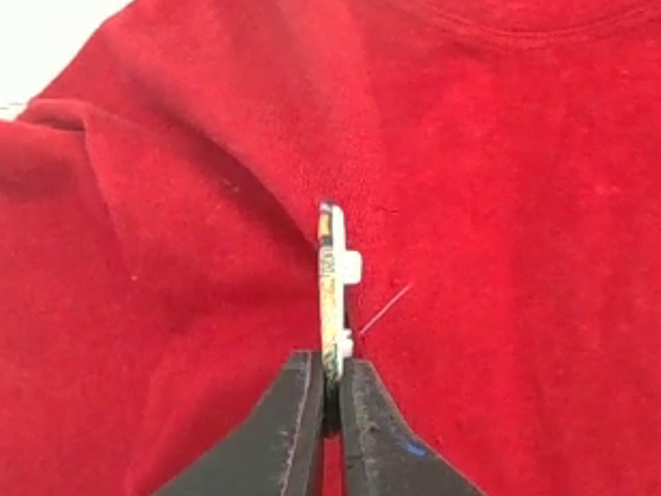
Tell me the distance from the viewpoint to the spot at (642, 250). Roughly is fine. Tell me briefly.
Roughly 228 mm.

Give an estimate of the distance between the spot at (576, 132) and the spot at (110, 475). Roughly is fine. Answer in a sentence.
My estimate is 161 mm.

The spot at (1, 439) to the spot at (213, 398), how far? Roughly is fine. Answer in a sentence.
It's about 63 mm.

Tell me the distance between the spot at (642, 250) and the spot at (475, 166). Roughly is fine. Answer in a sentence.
It comes to 51 mm.

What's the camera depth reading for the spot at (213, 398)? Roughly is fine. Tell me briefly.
224 mm or so.

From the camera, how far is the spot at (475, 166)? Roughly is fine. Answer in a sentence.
I'd say 237 mm.

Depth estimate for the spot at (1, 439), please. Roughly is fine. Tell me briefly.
Somewhere near 234 mm.

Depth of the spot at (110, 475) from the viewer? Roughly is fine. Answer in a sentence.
I'd estimate 231 mm.

